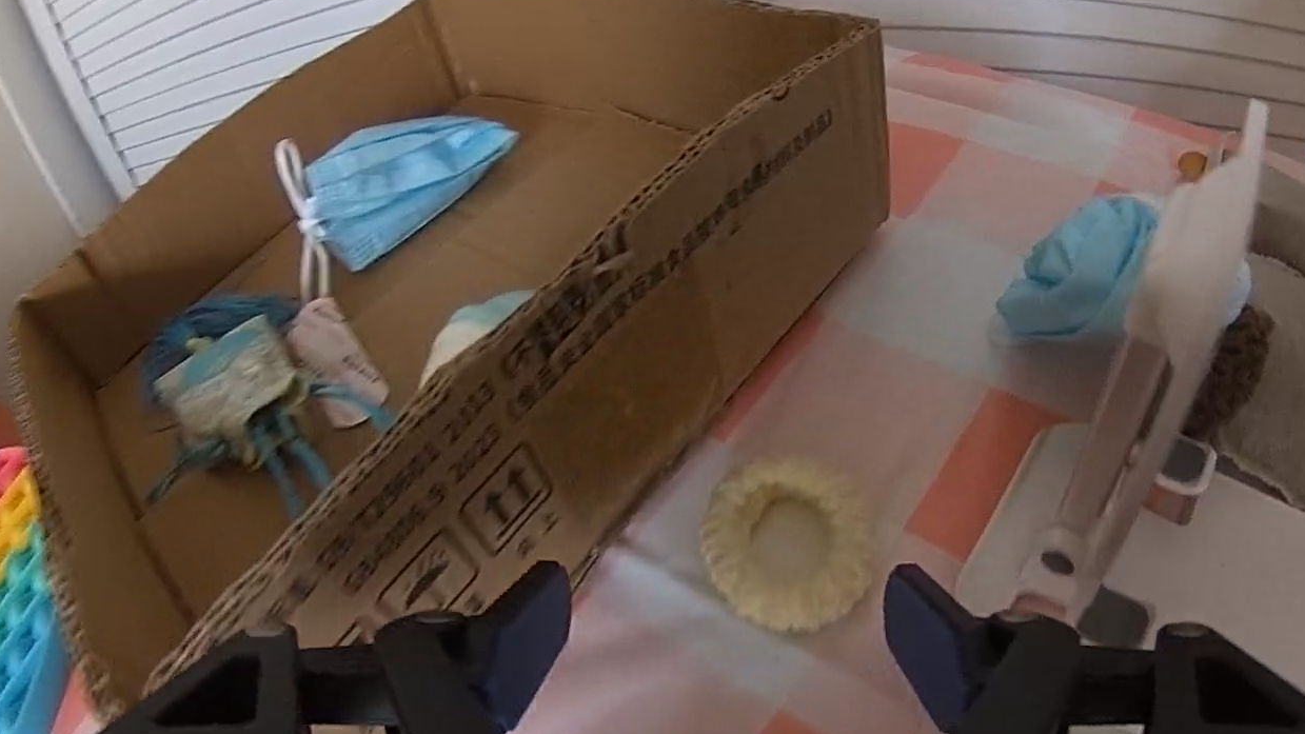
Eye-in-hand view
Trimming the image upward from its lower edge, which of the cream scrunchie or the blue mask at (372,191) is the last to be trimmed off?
the blue mask

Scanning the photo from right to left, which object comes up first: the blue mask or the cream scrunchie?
the cream scrunchie

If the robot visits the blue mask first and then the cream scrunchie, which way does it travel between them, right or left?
right

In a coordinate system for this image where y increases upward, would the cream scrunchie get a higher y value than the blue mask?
no

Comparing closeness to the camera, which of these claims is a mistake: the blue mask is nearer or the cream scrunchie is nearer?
the blue mask is nearer

